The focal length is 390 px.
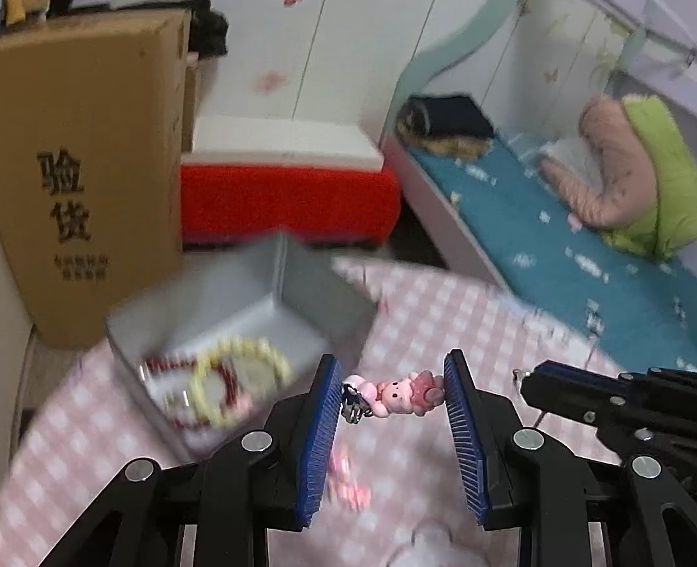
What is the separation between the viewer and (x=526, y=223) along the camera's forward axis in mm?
1160

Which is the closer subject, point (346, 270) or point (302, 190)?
point (346, 270)

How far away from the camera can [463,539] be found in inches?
8.04

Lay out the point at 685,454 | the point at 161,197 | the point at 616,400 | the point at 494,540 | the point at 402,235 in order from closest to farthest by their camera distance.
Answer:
the point at 685,454 → the point at 616,400 → the point at 494,540 → the point at 161,197 → the point at 402,235

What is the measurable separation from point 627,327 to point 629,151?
72.3 cm

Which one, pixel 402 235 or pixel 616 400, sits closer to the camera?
pixel 616 400

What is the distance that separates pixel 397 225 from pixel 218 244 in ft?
2.544

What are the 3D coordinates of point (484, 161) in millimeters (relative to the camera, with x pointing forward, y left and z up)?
(1448, -532, 484)

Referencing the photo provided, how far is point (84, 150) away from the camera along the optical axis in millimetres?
612

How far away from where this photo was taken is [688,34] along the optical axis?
941 mm

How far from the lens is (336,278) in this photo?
0.263 metres

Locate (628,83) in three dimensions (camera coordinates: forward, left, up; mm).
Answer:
(1488, -1445, 1059)

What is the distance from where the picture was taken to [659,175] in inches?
42.61

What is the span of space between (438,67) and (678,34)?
1.329 metres

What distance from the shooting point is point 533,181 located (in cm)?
145.7

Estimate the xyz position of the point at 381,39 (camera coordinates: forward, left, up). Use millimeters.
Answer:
(1282, -104, 915)

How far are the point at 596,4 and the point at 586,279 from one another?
4.611ft

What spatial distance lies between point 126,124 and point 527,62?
164.0 cm

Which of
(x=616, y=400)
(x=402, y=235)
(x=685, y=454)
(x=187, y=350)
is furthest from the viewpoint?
(x=402, y=235)

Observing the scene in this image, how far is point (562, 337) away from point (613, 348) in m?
0.633

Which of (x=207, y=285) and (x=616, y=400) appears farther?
(x=207, y=285)

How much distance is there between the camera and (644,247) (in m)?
1.222

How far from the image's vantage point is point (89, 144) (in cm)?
60.8
